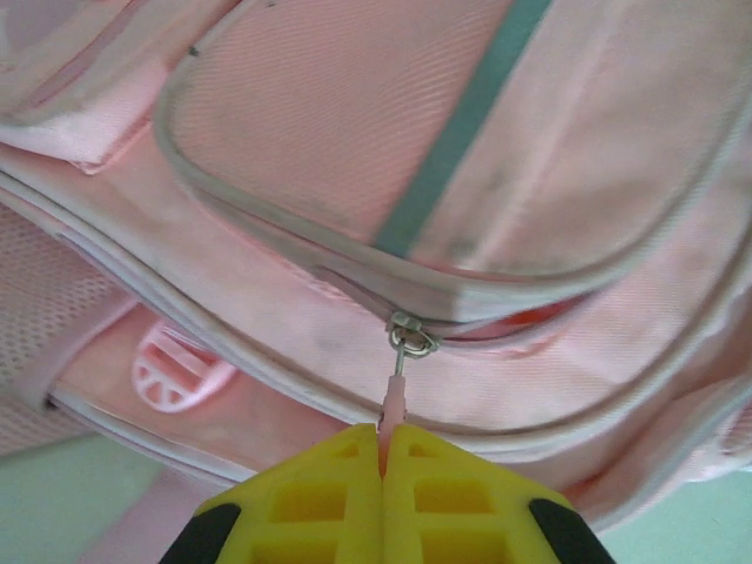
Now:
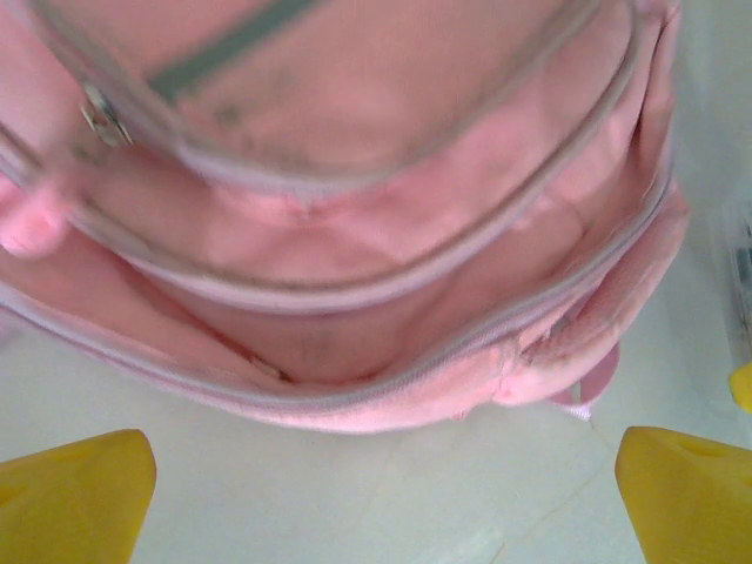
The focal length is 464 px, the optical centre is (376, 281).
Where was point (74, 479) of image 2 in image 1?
on the gripper
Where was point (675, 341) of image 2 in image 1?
out of view
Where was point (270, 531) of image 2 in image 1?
out of view
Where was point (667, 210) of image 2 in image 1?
out of view
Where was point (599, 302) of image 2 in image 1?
out of view
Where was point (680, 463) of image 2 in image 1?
on the gripper
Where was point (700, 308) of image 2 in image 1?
out of view
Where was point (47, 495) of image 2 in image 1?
on the gripper
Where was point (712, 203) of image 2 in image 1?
out of view
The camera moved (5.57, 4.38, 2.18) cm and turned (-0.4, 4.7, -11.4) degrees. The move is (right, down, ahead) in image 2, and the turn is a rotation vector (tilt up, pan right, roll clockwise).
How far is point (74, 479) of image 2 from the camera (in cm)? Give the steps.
In image 1: it moves with the camera, so can't triangulate
Depth ~ 7.3 cm
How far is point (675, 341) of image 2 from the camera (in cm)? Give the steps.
In image 1: out of view, so can't triangulate
Depth ~ 27.5 cm
